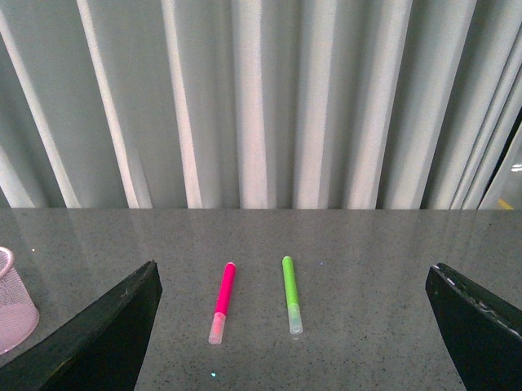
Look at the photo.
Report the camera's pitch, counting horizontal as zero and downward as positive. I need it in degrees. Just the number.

28

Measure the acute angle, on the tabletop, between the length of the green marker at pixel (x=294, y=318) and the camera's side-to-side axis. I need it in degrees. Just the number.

89

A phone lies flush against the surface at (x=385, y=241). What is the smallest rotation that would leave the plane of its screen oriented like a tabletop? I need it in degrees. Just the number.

0

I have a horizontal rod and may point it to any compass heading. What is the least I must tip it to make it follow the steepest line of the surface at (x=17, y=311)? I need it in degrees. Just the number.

85

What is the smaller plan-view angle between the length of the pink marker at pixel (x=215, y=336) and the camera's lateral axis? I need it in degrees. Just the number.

86

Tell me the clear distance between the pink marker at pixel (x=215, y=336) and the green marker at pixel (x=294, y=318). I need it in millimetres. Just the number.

72

